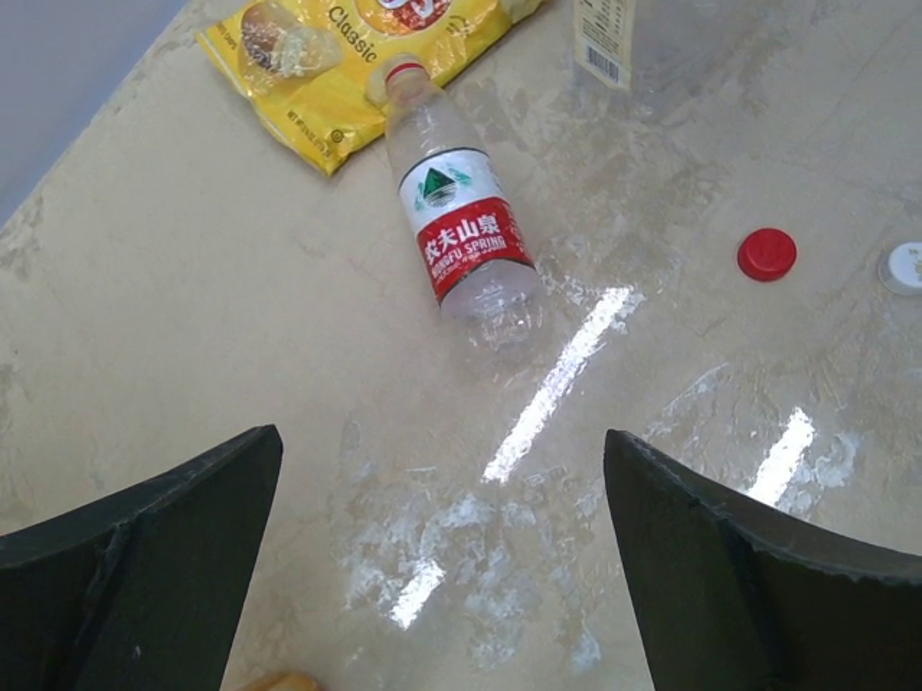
Measured side to side, is the red cap @ x=767, y=255 larger than 0.53 inches? Answer: Yes
what depth is the bottle @ x=484, y=279 at
A rough figure will do. Don't use digits. Answer: Twelve inches
